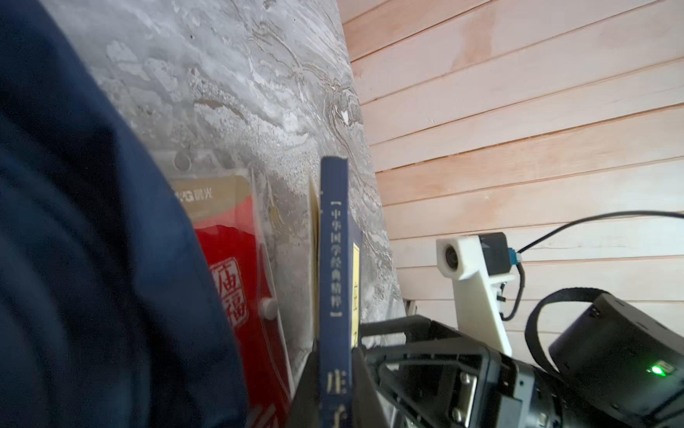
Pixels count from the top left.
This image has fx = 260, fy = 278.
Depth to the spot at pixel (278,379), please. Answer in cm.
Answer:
16.6 cm
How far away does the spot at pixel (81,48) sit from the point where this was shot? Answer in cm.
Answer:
10.1 cm
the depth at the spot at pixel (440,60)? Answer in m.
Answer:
0.414 m
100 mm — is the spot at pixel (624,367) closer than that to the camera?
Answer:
no
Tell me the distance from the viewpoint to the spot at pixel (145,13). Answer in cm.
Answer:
12.5 cm
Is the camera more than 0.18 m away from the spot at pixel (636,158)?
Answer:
yes
